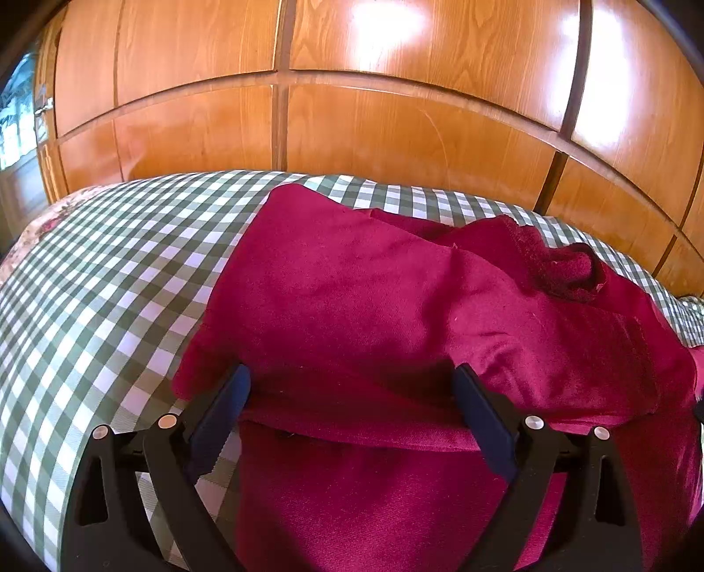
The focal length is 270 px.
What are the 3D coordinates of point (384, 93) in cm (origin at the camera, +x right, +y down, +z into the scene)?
(3.9, -24.4, 26.4)

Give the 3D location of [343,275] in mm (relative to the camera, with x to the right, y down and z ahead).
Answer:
(-5, -9, 136)

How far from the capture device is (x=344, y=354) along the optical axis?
11.7 cm

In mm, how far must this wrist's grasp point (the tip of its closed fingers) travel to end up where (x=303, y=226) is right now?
81

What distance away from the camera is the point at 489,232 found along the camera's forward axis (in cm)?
19.3

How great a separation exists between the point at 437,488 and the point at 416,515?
0.045 ft

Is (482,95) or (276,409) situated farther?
(482,95)

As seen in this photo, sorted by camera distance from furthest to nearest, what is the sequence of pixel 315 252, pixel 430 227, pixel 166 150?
pixel 166 150
pixel 430 227
pixel 315 252

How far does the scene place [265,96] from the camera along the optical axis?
0.276 meters

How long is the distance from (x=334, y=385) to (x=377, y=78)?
1.098ft

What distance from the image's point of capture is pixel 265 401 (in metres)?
0.099

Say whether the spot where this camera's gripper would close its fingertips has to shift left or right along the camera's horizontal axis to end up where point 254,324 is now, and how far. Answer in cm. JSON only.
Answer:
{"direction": "left", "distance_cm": 4.4}

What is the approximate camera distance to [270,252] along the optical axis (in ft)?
0.445

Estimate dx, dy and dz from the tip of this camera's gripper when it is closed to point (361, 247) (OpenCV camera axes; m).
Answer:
(0.005, -0.061, 0.019)

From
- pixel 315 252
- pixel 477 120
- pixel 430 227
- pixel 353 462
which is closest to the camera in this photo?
pixel 353 462

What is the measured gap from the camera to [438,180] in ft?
1.078

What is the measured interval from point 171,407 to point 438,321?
13.7 cm

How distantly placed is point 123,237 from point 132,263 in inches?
2.41

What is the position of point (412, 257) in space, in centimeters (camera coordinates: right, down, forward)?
(3.4, -2.1, 15.0)

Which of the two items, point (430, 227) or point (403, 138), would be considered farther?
point (403, 138)

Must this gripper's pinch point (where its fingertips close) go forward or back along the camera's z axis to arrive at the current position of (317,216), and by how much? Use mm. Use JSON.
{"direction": "forward", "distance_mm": 26}

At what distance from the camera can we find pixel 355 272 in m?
0.138

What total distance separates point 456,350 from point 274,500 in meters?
0.099

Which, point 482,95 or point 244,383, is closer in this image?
point 244,383

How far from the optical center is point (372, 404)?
0.101 metres

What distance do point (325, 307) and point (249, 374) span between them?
0.151 ft

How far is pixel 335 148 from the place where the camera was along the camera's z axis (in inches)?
12.58
